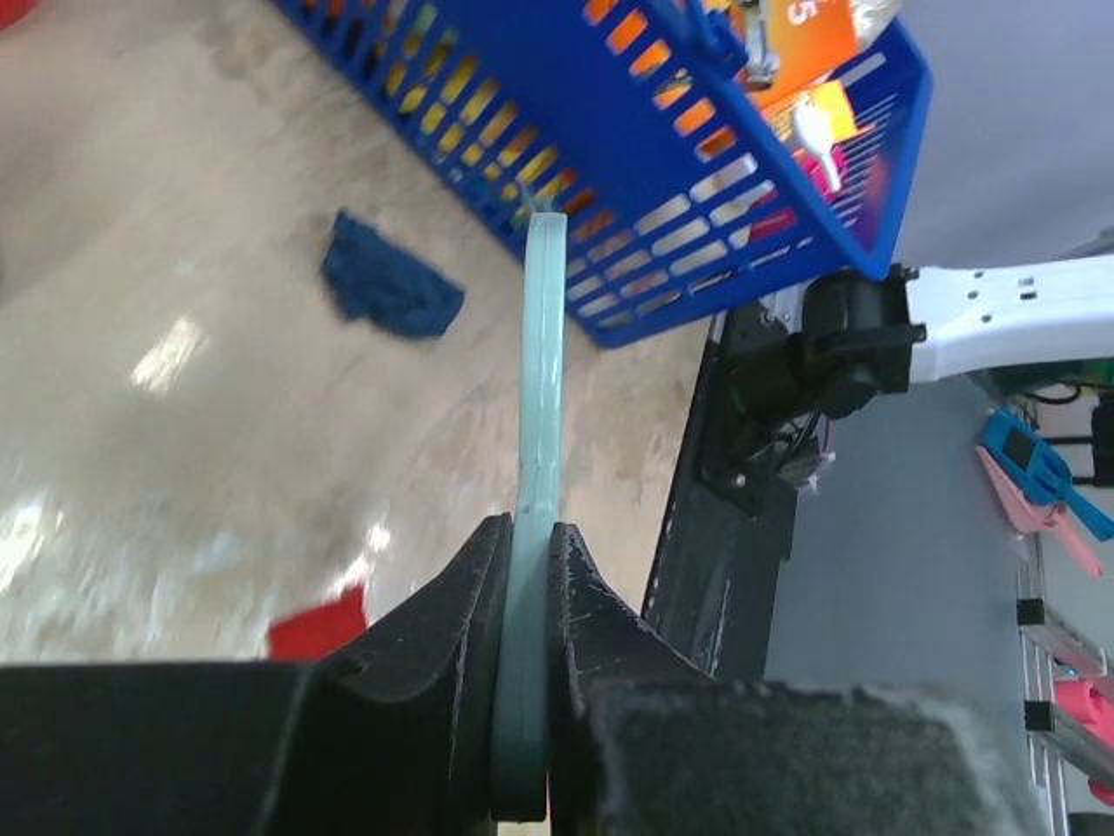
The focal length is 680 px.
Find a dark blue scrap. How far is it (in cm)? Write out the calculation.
Position in the image: (376, 279)
Endpoints: (327, 250), (445, 331)
Size in the image = sqrt((445 - 327)^2 + (331 - 250)^2) = 143 px
True size: about 7.6 cm
Distance from the camera = focal length * true size / size in the image = 680 * 7.6 / 143 = 36.1 cm
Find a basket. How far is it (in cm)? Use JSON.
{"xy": [531, 103], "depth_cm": 35.9}
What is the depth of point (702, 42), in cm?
28.6
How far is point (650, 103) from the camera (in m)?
0.33
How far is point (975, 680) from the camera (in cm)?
65.6
